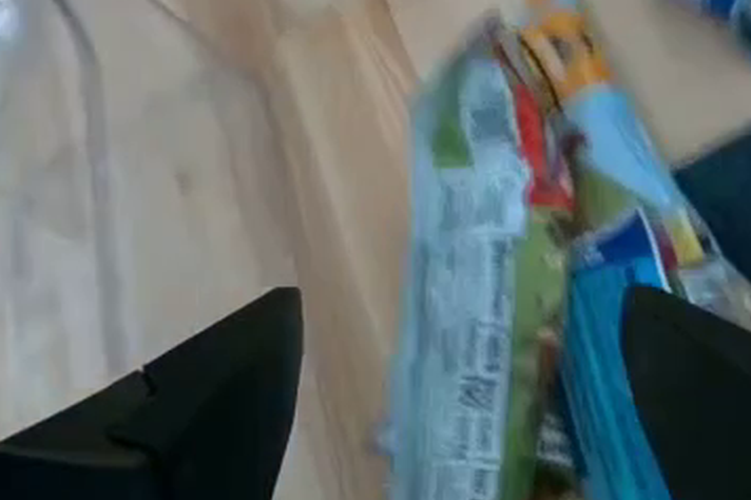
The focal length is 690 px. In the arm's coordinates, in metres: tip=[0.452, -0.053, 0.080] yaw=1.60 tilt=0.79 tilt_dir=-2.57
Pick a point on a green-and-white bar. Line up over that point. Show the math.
Green-and-white bar: pixel (467, 237)
Spot straight below the gripper: (522, 336)
Error right in the picture ~ -0.011 m
Error up in the picture ~ 0.021 m
Picture right, in the arm's axes = (cos(yaw), sin(yaw)) = (cos(1.60), sin(1.60)) = (-0.029, 1.000)
Picture up, in the arm's axes = (-sin(yaw), cos(yaw)) = (-1.000, -0.029)
Move = error right * picture right + error up * picture up = -0.011 * (-0.029, 1.000) + 0.021 * (-1.000, -0.029) = (-0.021, -0.012) m
Target = tip + move = (0.452, -0.053) + (-0.021, -0.012) = (0.431, -0.065) m
Length of the move = sqrt((-0.021)**2 + (-0.012)**2) = 0.024 m
Lined up before moving (within 0.02 m)? 0.024 >= 0.02, so no
